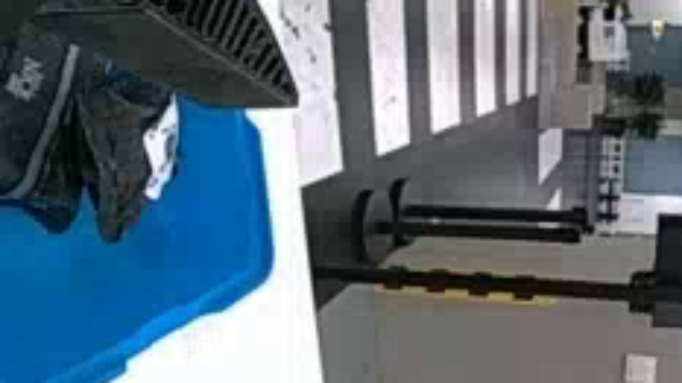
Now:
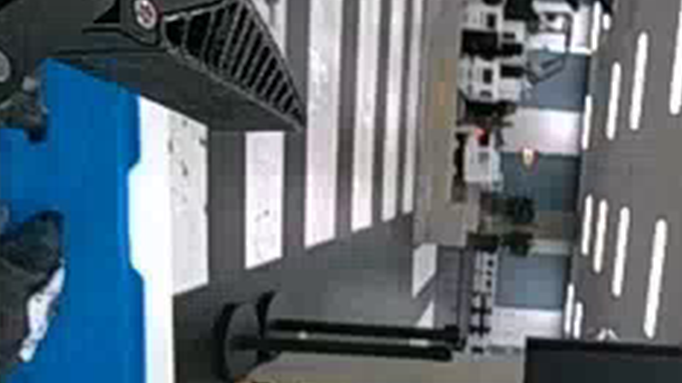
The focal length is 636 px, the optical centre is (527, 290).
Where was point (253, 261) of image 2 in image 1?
[383, 149]
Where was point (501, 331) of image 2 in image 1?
[630, 218]
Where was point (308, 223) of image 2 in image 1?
[434, 109]
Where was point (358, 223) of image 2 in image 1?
[483, 108]
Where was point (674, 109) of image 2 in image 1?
out of view
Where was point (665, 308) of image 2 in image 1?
out of view
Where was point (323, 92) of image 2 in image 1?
out of view
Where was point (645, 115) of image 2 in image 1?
out of view
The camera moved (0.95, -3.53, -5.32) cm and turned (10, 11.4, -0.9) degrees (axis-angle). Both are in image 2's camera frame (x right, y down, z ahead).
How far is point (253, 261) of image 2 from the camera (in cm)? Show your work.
Same point in image 1: (383, 149)
Lens distortion: small
Without the rotation = (383, 149) rotated by (-10, -11.4, 0.9) degrees = (248, 254)
Disparity in y = 254 − 261 = -7 px, too small to triangulate
Depth ≈ 270.5 cm
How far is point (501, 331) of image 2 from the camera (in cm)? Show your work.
Same point in image 1: (630, 218)
Lens distortion: small
Without the rotation = (630, 218) rotated by (-10, -11.4, 0.9) degrees = (502, 331)
Disparity in x = 502 − 501 = 1 px, too small to triangulate
Depth ≈ 1361.7 cm
